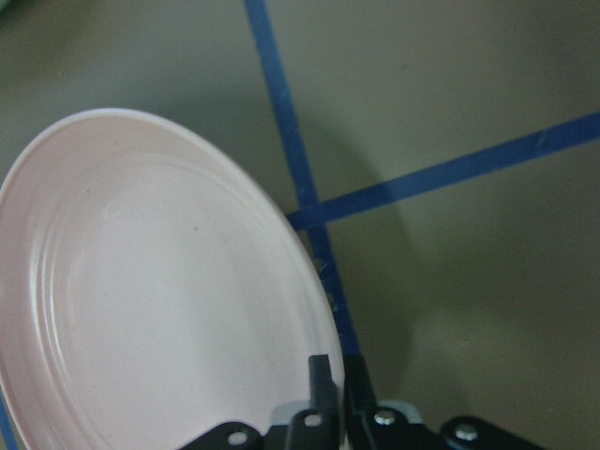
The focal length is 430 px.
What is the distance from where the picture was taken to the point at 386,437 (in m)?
0.106

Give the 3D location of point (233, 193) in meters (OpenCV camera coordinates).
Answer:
(-0.030, -0.015, 0.192)

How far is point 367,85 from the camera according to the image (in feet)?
0.632

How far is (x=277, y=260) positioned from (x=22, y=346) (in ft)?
0.517

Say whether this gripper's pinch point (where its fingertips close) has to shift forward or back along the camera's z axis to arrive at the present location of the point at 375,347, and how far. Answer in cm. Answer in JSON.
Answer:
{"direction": "forward", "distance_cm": 4.5}

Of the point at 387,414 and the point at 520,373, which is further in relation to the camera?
the point at 520,373

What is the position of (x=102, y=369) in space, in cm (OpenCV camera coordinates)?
(-10.9, 7.8, 23.7)

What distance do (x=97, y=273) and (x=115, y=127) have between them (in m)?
0.083

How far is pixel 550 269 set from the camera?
0.593 feet

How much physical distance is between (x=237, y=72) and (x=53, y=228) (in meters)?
0.125

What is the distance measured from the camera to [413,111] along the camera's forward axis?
18.8 centimetres

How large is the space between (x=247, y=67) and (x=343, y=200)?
7.8 cm

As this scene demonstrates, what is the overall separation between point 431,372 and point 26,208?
8.38 inches

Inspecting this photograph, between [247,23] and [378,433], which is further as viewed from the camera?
[247,23]

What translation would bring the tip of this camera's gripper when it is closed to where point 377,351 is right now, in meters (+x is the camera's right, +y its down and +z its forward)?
(0.023, 0.001, 0.045)

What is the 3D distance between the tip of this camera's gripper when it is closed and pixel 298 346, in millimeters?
32

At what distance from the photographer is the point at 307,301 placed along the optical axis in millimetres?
180

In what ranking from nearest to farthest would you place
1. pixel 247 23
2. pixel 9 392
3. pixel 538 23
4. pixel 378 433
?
pixel 378 433
pixel 538 23
pixel 247 23
pixel 9 392

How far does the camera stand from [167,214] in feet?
0.685

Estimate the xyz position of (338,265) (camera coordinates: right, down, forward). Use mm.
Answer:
(17, 18, 206)

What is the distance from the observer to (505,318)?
7.40 inches

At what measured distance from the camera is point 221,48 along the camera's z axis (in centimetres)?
20.9

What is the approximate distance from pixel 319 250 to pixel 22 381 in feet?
0.579

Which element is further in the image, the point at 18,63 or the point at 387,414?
the point at 18,63

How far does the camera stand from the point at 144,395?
22.9 centimetres

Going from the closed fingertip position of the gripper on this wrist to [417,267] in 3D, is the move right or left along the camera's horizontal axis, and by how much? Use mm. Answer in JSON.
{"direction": "right", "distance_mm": 39}

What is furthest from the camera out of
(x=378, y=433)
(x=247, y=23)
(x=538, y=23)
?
(x=247, y=23)
